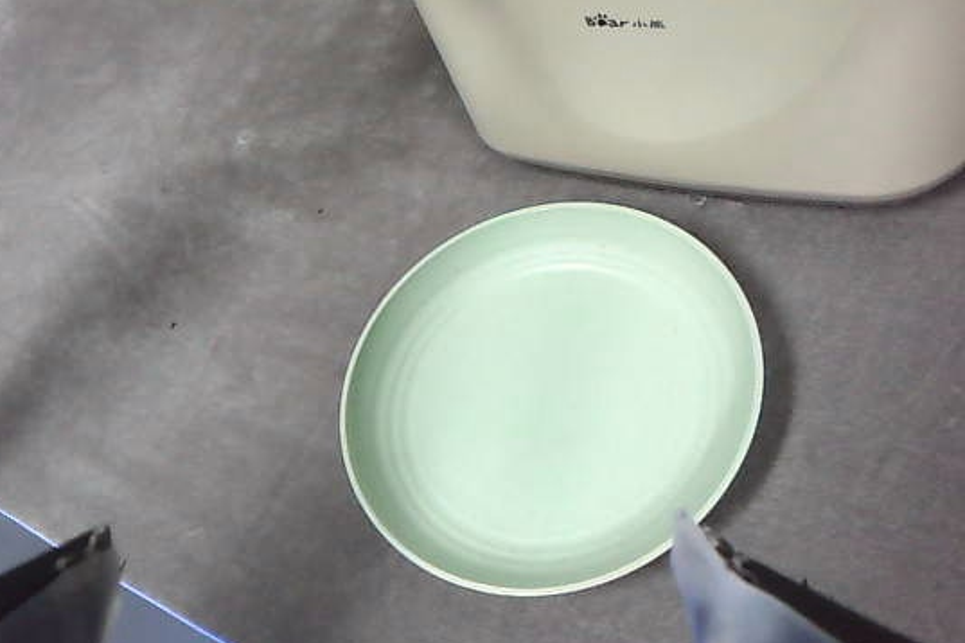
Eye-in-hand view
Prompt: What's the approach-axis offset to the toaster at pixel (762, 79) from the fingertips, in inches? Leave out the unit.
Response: 8.6

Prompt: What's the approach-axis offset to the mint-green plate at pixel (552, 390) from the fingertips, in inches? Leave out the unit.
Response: 9.7

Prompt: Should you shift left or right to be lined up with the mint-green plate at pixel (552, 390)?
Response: right

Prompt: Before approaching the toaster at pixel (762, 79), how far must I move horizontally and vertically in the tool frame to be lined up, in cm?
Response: right by 13.8, up by 7.1

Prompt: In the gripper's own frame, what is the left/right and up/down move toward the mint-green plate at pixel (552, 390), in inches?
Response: right by 2.8, down by 2.6

